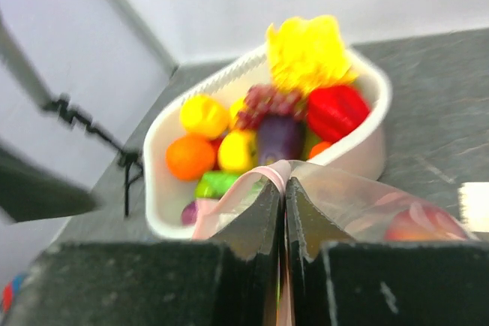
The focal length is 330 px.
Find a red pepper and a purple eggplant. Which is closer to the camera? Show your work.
Red pepper: at (337, 106), depth ≈ 39.4 cm
Purple eggplant: at (280, 131), depth ≈ 44.7 cm
Depths: 39.4 < 44.7
Closer to the camera: red pepper
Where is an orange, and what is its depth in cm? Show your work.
Location: (189, 156)
Edges: (171, 172), (209, 142)
Span in pixels = √((209 − 171)² + (172 − 142)²) = 48 px
Physical span ≈ 7.4 cm
Depth = focal length × physical span ÷ span in pixels = 330 × 7.4 ÷ 48 = 50.9 cm
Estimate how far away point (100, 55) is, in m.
0.840
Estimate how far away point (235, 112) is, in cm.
53.1
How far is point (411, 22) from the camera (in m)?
0.648
